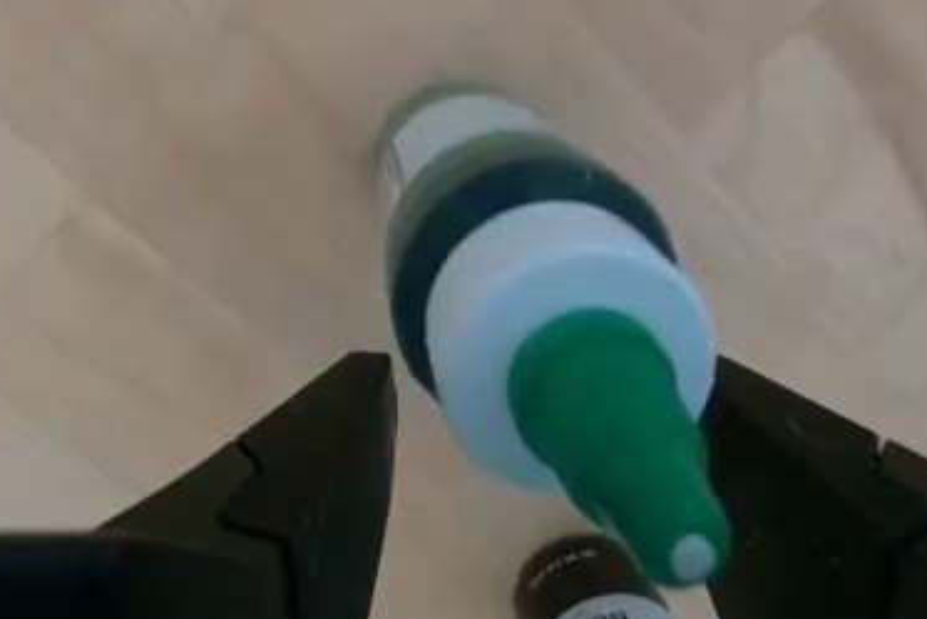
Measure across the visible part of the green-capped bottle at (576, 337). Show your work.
True span ≈ 3.5 cm
Edge pixels: (402, 353), (709, 325)
Apparent span = √((709 − 402)² + (353 − 325)²) = 308 px
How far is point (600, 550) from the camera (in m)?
0.197
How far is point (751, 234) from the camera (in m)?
0.181
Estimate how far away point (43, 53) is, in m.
0.153
